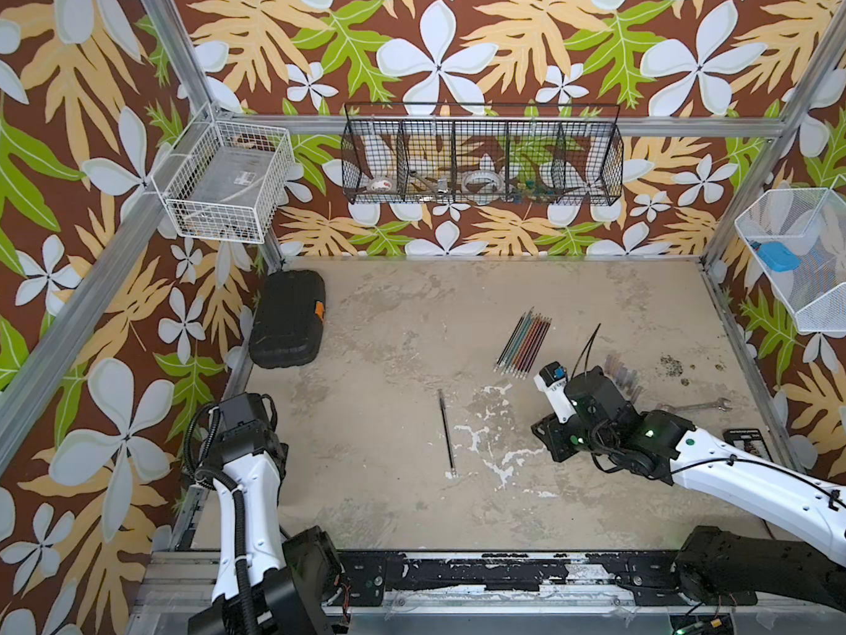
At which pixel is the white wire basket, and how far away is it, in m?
(215, 197), 0.830 m
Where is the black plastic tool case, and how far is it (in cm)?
(288, 322), 101.9 cm
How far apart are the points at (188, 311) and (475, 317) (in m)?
0.608
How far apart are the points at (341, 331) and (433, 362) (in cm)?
24.4
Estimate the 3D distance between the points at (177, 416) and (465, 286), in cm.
67.6
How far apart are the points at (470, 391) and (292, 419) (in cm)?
37.7
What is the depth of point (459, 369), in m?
1.019
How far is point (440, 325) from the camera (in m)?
1.098
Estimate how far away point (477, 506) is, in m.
0.835
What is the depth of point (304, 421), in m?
0.942
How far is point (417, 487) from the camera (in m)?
0.869
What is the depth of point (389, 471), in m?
0.874
